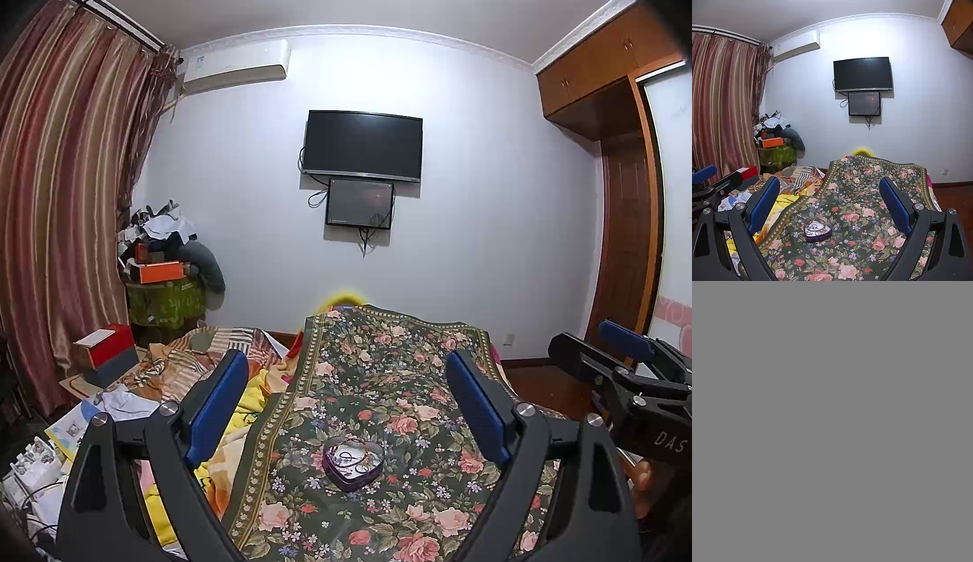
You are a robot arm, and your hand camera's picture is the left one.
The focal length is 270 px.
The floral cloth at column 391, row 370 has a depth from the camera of 0.81 m.
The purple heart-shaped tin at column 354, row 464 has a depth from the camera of 0.36 m.
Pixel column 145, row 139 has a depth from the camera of 1.46 m.
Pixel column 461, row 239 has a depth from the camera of 1.68 m.
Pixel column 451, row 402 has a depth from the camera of 0.61 m.
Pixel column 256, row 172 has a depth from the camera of 1.65 m.
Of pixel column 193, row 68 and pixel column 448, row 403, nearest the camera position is pixel column 448, row 403.
